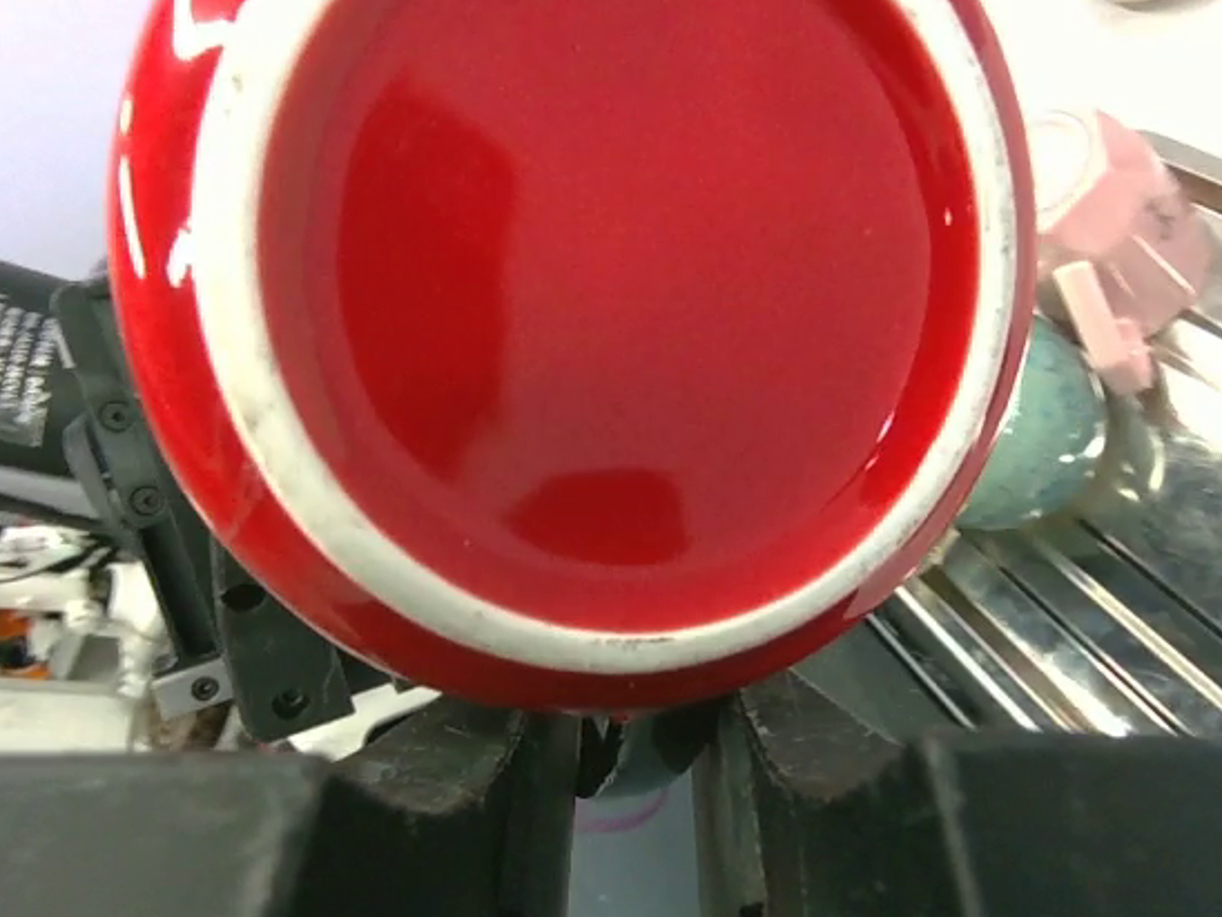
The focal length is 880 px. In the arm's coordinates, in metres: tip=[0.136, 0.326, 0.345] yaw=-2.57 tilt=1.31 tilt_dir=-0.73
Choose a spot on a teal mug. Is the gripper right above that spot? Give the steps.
Teal mug: pixel (1051, 438)
Going straight down, the gripper lands at: (1199, 717)
Error right in the picture ≈ -0.020 m
Error up in the picture ≈ 0.114 m
Picture right, in the arm's axes = (cos(yaw), sin(yaw)) = (cos(-2.57), sin(-2.57)) = (-0.841, -0.541)
Picture up, in the arm's axes = (-sin(yaw), cos(yaw)) = (0.541, -0.841)
Move = error right × picture right + error up × picture up = -0.020 × (-0.841, -0.541) + 0.114 × (0.541, -0.841) = (0.078, -0.085) m
New position = tip + move = (0.136, 0.326) + (0.078, -0.085) = (0.214, 0.241) m
Length of the move = √(0.078² + (-0.085)²) = 0.115 m
Lined up (within 0.02 m)? 0.115 ≥ 0.02, so no
